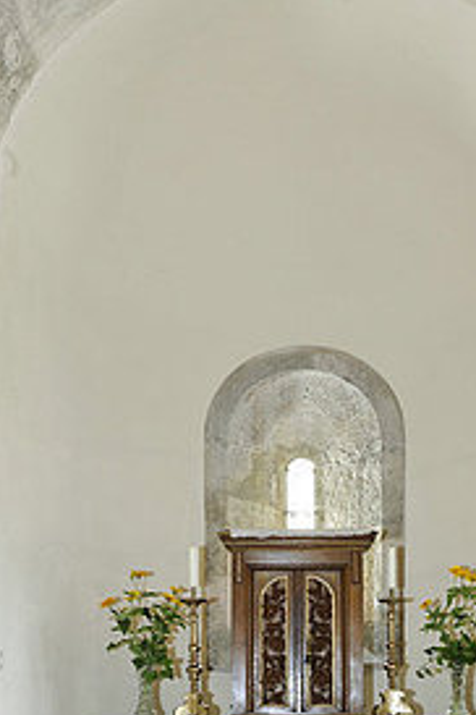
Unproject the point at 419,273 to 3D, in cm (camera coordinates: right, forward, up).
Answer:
(86, 849, 40)

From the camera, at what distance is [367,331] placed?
854cm

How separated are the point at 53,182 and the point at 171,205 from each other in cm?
94

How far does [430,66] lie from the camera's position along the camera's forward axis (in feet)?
26.2

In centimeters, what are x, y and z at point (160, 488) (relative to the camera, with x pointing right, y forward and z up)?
(-36, 841, -61)

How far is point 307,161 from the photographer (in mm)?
8527

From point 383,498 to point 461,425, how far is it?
1.67ft

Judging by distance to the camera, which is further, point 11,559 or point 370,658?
point 370,658

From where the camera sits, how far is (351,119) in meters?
8.43

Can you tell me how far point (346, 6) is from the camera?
7895 mm

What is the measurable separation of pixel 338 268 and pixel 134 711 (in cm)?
228

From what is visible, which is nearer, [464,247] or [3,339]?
[3,339]

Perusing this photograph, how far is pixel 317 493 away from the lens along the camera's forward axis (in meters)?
8.80

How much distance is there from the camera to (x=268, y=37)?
8.13 m

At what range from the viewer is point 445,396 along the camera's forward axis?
27.7 ft

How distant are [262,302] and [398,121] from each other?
107 cm

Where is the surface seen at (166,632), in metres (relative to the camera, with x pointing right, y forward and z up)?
(-0.30, 7.48, -1.14)

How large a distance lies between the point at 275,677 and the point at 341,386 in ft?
6.47

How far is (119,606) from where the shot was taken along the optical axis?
8302 mm

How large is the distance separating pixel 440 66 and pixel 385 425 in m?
1.72
